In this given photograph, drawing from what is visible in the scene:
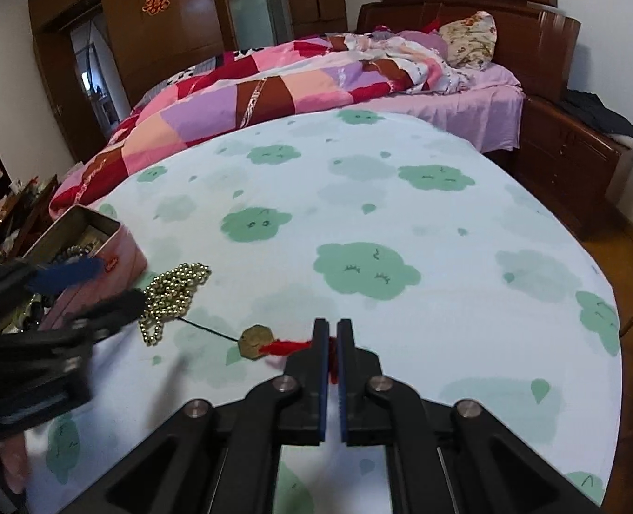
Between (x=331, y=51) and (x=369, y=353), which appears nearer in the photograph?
(x=369, y=353)

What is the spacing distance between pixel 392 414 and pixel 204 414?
0.051 metres

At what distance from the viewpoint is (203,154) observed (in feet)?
1.163

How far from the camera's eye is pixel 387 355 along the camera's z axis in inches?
5.56

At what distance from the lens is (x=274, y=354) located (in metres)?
0.151

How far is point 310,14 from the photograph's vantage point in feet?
7.477

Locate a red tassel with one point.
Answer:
[287, 348]

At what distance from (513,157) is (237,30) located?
356.1 centimetres

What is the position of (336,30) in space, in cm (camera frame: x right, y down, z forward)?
(19.2, -261.3, 252.6)

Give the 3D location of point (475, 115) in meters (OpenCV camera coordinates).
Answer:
(0.605, -0.544, 0.873)

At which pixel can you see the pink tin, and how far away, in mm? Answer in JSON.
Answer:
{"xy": [106, 254], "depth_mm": 185}

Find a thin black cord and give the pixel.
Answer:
(208, 330)

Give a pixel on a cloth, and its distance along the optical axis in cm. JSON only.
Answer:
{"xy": [385, 217], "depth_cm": 21.2}

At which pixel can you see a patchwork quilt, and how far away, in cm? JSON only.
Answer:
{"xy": [255, 96], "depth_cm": 75.8}

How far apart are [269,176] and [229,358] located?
19.0cm

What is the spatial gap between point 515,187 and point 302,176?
0.672 feet

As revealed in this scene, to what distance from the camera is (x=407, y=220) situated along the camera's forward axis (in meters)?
0.205

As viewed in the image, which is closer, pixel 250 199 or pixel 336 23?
pixel 250 199

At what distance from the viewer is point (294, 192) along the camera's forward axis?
256 millimetres

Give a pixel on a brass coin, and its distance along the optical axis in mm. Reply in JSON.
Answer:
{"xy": [253, 344], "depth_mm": 161}

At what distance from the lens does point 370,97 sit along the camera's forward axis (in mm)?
843

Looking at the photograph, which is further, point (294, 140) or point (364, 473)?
point (294, 140)

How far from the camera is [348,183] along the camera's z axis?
0.818ft
